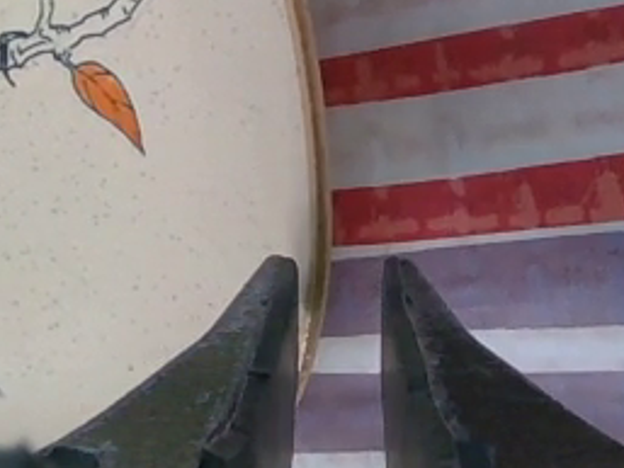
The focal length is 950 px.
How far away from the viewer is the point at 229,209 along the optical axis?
0.173 m

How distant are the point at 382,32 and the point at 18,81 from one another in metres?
0.076

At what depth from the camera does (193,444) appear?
0.263 ft

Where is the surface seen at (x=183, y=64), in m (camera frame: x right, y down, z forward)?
(-0.023, -0.031, 0.169)

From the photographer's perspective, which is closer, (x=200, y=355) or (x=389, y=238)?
(x=200, y=355)

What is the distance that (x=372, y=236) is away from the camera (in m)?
0.174

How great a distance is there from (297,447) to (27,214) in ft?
0.239

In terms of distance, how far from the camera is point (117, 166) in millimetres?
183

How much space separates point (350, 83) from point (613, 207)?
1.98 inches

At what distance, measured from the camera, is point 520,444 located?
0.259ft

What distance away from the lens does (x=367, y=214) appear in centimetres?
17.4

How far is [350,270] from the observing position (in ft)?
0.584

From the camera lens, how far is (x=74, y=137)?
0.187 m

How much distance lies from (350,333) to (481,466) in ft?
0.358

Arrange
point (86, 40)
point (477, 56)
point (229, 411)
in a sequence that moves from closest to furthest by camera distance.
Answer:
point (229, 411) → point (477, 56) → point (86, 40)

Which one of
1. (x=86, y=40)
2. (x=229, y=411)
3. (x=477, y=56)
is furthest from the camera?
(x=86, y=40)

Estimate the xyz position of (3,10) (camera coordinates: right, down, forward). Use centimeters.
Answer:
(-6.1, -4.4, 18.8)

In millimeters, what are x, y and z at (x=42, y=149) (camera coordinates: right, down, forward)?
(-54, -17, 192)

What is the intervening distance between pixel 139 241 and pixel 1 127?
0.130ft

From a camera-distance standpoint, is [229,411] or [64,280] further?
[64,280]

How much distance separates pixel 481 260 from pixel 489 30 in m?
0.040

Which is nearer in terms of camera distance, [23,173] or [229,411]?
[229,411]

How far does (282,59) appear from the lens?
0.519ft
